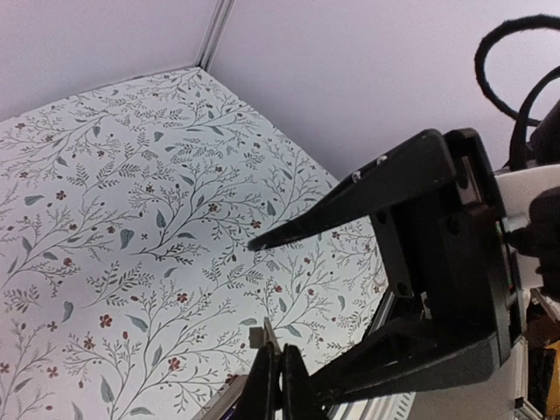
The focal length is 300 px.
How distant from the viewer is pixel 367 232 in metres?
0.605

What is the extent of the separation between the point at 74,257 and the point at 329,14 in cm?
65.8

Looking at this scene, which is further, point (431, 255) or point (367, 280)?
point (367, 280)

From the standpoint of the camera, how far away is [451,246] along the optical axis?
0.110 m

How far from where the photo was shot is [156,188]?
0.447 m

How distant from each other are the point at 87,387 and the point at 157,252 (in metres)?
0.202

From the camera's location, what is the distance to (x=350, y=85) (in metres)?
0.613

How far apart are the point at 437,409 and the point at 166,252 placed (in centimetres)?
52.9

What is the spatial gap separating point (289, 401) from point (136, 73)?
74.3 cm

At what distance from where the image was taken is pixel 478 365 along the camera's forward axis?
0.292ft

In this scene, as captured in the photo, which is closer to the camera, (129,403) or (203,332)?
(129,403)

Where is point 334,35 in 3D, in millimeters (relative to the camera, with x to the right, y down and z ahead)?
(125, -374, 575)

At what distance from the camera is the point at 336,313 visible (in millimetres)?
448

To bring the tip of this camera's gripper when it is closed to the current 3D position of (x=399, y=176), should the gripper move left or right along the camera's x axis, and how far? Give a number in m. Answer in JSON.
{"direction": "right", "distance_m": 0.043}

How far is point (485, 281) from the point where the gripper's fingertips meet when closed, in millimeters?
85

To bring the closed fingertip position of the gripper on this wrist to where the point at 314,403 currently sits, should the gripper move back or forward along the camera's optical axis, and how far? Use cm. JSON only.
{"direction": "back", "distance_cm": 3.4}

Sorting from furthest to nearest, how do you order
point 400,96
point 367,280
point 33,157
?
point 400,96 > point 367,280 > point 33,157

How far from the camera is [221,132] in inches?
23.75

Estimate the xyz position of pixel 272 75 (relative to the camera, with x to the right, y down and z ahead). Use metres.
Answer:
(-0.012, -0.327, 0.704)

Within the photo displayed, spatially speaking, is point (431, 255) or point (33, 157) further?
point (33, 157)

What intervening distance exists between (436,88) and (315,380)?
59.6 centimetres

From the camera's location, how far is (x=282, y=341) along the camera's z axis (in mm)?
381

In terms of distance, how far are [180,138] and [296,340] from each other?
40.9cm

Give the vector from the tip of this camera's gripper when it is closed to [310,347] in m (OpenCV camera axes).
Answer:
(0.046, 0.150, 0.297)

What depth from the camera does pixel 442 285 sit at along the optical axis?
126 millimetres

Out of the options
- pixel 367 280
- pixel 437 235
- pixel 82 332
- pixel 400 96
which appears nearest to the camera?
pixel 437 235

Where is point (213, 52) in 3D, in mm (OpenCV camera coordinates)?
(-180, -434, 761)
